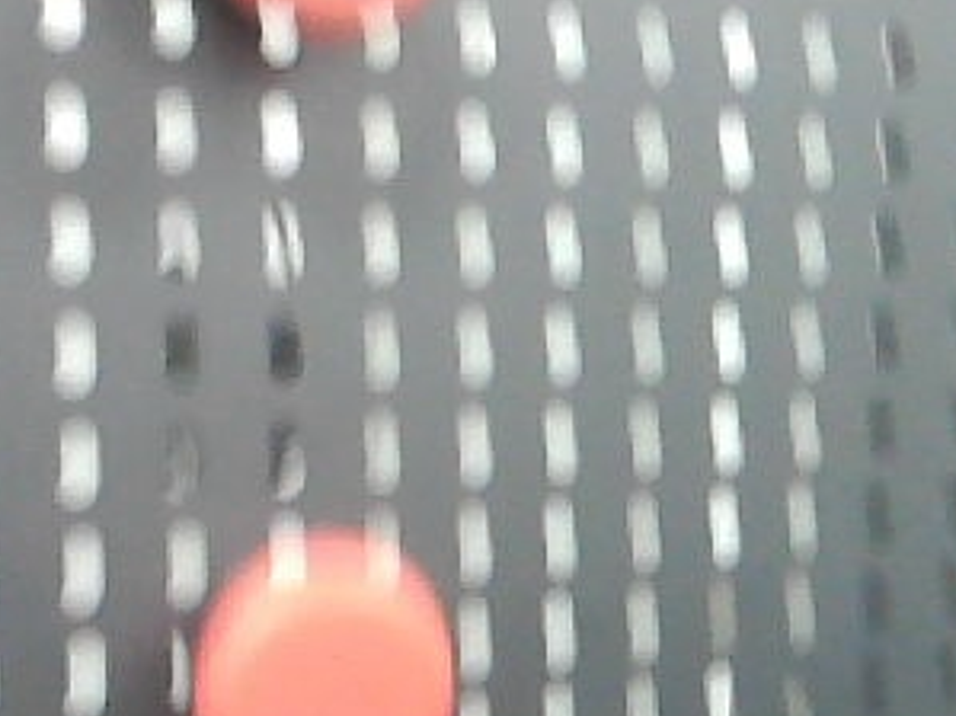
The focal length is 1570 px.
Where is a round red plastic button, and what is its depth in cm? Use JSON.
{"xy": [324, 692], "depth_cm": 22.7}
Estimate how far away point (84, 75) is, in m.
0.217
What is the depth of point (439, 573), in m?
0.248
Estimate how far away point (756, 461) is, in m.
0.269
